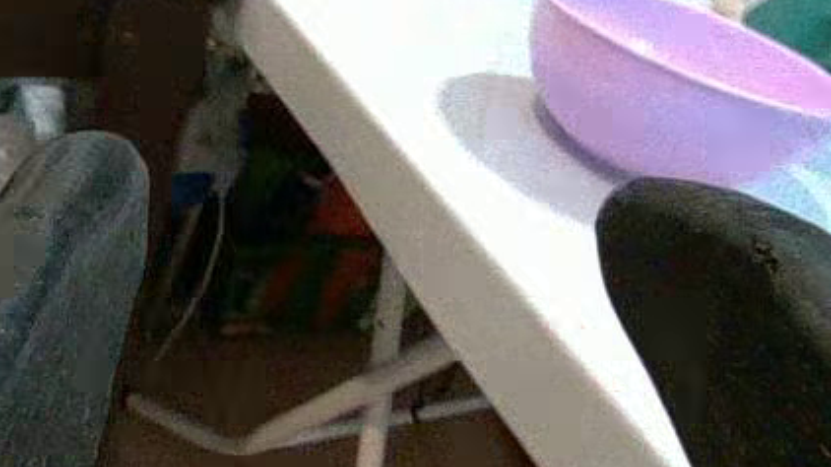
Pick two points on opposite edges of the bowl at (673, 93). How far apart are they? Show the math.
Physical size ≈ 12.2 cm
Endpoints: (530, 44), (819, 143)
Size in the image = √((819 − 530)² + (143 − 44)²) = 305 px
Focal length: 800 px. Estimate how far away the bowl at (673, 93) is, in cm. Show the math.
Depth = focal length × physical size ÷ size in the image = 800 × 12.2 ÷ 305 = 32.0 cm
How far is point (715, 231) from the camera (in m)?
0.081
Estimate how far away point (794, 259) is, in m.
0.072
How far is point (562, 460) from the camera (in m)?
0.248
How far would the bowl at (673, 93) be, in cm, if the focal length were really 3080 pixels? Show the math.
Depth = focal length × physical size ÷ size in the image = 3080 × 12.2 ÷ 305 = 123.2 cm
